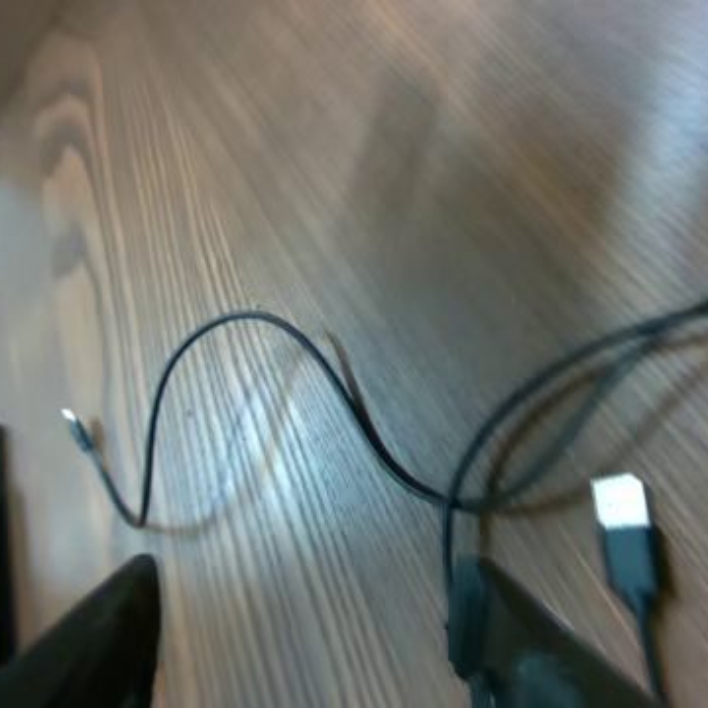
I need to line up with the silvery-tipped plug at pixel (622,522). How far sideways? Right 83 millimetres
At what distance from the camera does the silvery-tipped plug at pixel (622,522) appear? ~172 millimetres
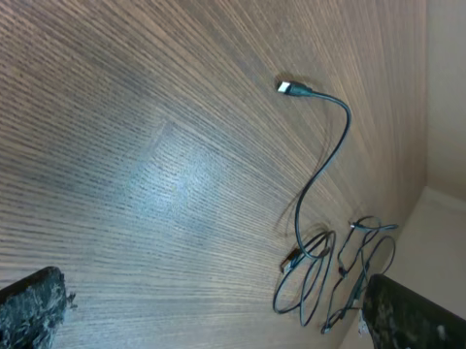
I need to line up with the plug at pixel (285,87). How far sideways? Right 47 millimetres
At what distance from the camera does the plug at pixel (285,87) appear? ~219 millimetres
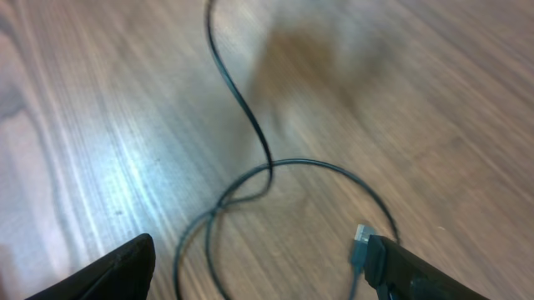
I need to line up with the silvery plug at pixel (360,237). How far sideways? Right 72 millimetres
At what distance from the camera does the silvery plug at pixel (360,237) appear? ~203 millimetres
